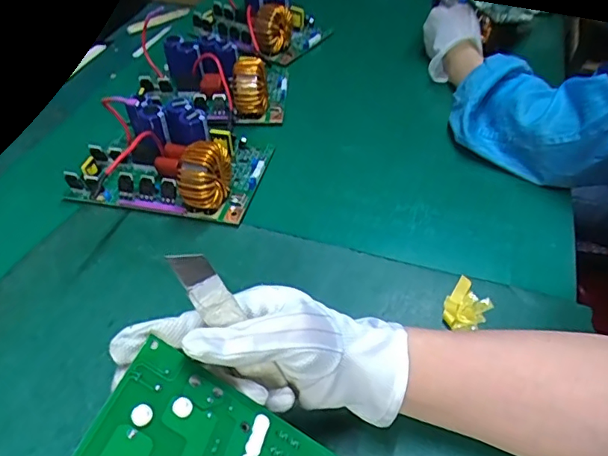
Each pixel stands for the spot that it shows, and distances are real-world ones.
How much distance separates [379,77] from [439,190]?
0.33 metres

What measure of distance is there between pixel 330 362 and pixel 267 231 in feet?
0.72

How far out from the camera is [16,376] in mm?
395

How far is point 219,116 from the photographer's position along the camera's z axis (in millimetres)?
628

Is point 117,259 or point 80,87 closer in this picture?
point 117,259

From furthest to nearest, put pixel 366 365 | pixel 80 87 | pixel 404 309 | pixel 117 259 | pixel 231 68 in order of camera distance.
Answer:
pixel 80 87, pixel 231 68, pixel 117 259, pixel 404 309, pixel 366 365

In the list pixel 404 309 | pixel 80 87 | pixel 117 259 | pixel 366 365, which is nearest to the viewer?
pixel 366 365

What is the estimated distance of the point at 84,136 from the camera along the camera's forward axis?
61.7cm

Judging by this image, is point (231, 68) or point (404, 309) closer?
point (404, 309)

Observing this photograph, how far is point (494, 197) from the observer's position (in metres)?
0.54

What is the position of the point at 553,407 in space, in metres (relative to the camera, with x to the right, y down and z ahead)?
(0.153, 0.110, 0.312)

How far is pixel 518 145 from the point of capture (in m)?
0.55

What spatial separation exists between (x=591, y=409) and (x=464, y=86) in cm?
38.9

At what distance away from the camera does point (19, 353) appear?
1.345 ft

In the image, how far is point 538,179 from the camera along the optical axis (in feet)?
1.77

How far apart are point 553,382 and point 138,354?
24.7cm

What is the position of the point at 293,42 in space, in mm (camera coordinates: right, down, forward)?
(-15, -278, 761)

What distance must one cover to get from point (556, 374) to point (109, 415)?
0.850ft

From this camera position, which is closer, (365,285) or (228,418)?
(228,418)

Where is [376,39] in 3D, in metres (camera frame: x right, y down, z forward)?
(0.113, -0.292, 0.787)

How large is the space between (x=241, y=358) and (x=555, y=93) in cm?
45.2

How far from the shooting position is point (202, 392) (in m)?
0.27

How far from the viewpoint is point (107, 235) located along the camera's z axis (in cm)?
49.8
